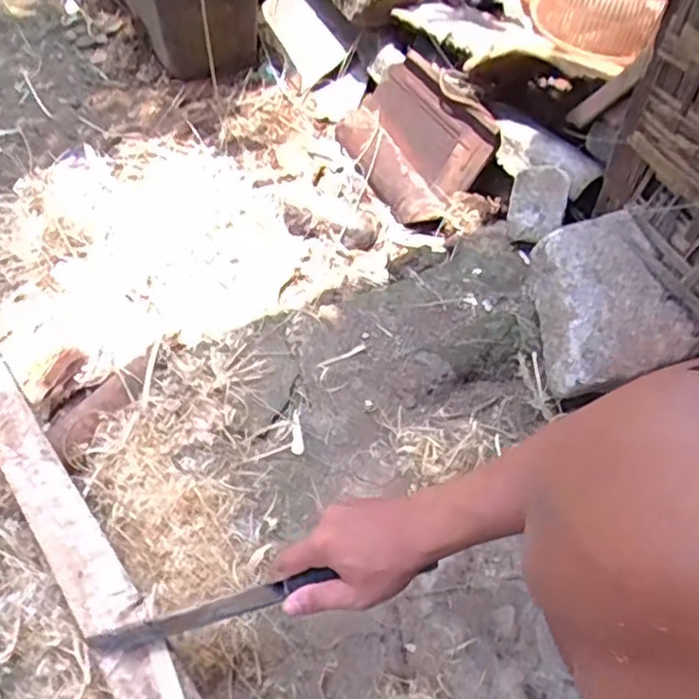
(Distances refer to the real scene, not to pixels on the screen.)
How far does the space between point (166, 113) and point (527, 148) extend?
0.64m

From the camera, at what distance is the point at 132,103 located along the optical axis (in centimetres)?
122.3

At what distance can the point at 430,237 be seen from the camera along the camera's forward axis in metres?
1.05

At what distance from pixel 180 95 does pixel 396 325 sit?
25.30 inches

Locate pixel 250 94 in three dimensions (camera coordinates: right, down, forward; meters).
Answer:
(-0.182, -0.467, 1.253)

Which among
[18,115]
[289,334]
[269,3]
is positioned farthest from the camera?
[269,3]

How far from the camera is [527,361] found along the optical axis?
82.6 cm

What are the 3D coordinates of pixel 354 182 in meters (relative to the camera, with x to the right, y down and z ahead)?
(0.008, -0.277, 1.135)

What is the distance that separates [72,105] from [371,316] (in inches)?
28.78

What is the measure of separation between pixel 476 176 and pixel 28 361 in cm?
68.0

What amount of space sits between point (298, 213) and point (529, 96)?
406mm

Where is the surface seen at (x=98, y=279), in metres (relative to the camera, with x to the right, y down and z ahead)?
(-0.364, -0.102, 0.995)

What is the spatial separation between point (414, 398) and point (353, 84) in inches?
25.98

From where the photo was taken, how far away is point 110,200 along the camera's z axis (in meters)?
1.09

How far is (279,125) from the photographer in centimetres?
122.1

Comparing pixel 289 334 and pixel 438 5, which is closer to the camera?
pixel 289 334

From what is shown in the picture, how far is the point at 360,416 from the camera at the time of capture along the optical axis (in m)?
0.82

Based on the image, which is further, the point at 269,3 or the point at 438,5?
the point at 269,3

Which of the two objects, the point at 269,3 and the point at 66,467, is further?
the point at 269,3

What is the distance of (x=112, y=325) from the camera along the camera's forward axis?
928 mm

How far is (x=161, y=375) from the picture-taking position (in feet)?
2.78

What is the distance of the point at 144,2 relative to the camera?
46.07 inches

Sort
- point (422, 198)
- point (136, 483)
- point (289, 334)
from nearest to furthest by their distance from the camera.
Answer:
point (136, 483) → point (289, 334) → point (422, 198)
